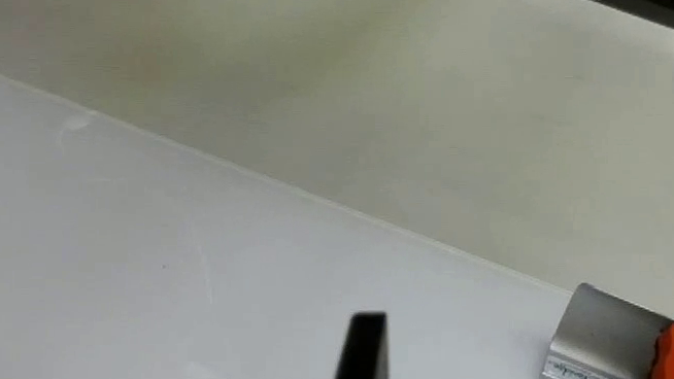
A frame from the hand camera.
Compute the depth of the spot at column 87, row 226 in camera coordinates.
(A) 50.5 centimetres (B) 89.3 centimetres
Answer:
A
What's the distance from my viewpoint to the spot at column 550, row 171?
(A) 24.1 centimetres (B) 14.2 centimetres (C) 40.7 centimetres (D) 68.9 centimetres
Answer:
D
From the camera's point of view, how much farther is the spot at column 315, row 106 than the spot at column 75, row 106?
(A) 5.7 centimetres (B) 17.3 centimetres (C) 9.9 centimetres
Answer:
C
